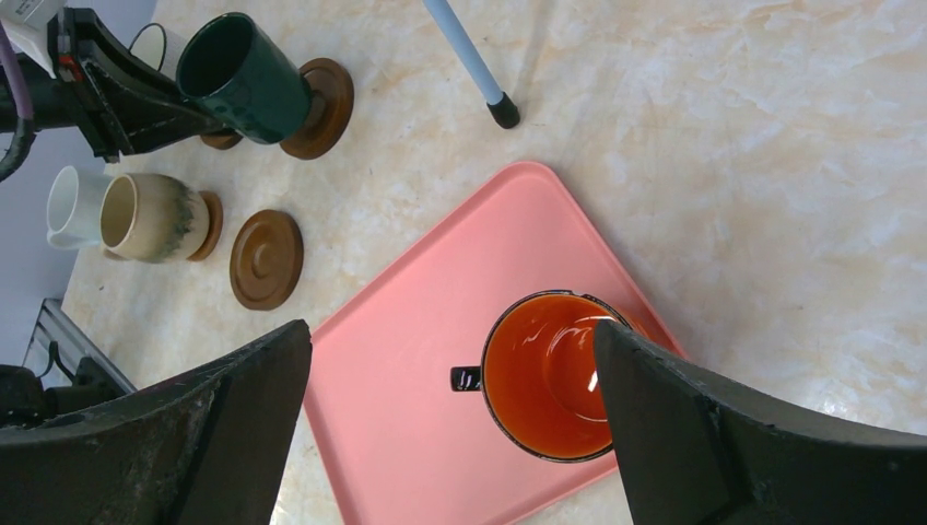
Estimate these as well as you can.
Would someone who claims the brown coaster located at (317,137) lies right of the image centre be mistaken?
yes

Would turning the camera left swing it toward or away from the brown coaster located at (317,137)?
toward

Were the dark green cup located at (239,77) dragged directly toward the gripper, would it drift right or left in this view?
right

